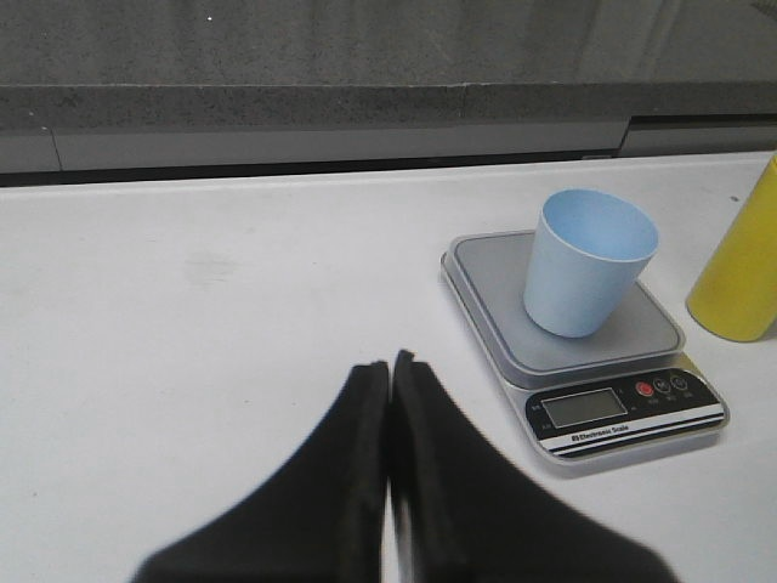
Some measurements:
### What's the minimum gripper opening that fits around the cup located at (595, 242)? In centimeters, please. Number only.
6.4

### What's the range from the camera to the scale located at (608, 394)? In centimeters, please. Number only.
40.2

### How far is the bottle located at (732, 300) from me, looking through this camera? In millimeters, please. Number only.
470

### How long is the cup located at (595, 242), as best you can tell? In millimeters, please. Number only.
100

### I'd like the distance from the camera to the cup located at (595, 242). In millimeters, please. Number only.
422

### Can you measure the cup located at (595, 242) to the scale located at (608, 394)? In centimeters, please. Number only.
10.5

